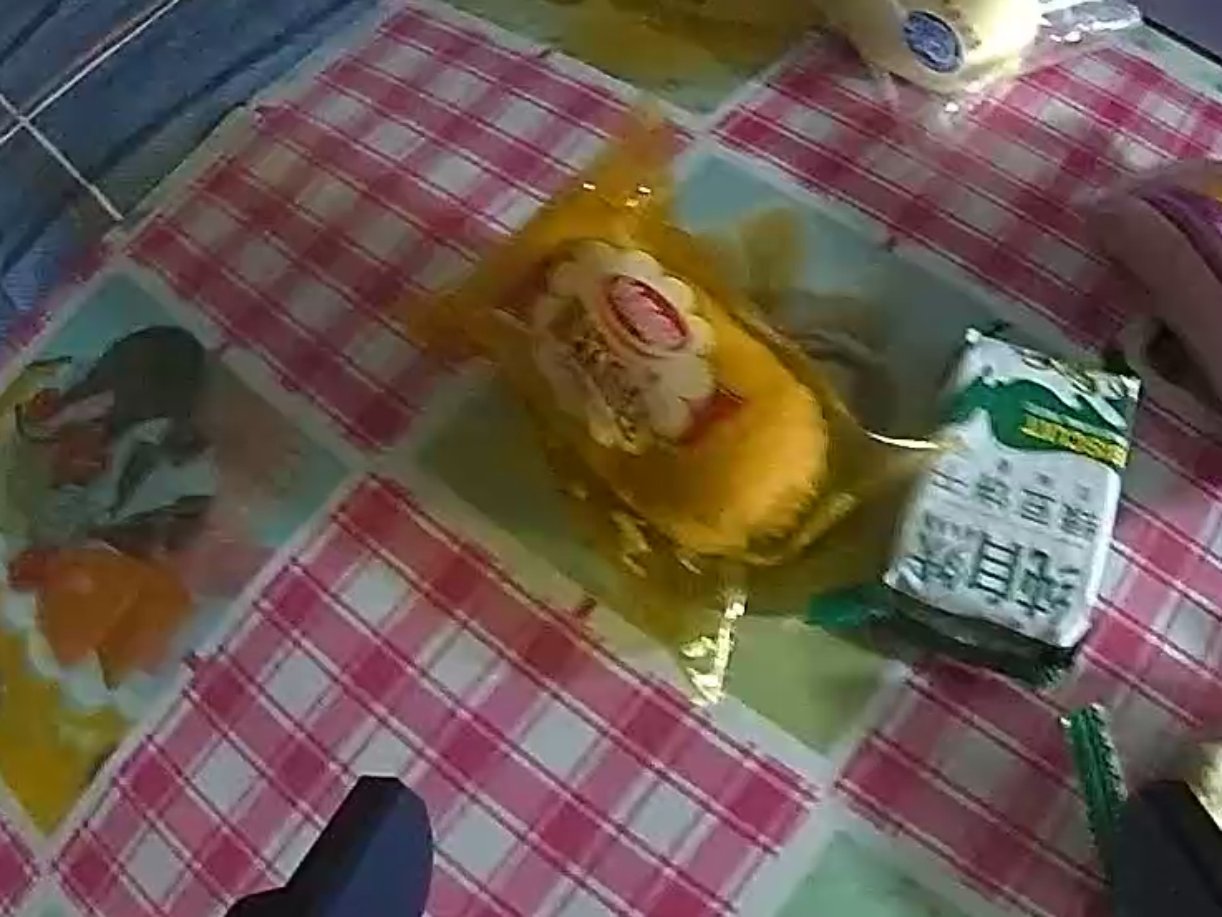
**Question:** Estimate how far from the lens the checkered tablecloth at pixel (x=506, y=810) is. Round it.
**Answer:** 19 cm

**Question:** How far should the jaws open to grab the green-and-white packet? Round it.
**Answer:** 4 cm

**Question:** How far from the camera would you say the green-and-white packet is? Round it.
**Answer:** 19 cm

**Question:** If you stretched a string from the green-and-white packet at pixel (x=1012, y=519) straight to the checkered tablecloth, how long would it be? Round it.
**Answer:** 11 cm

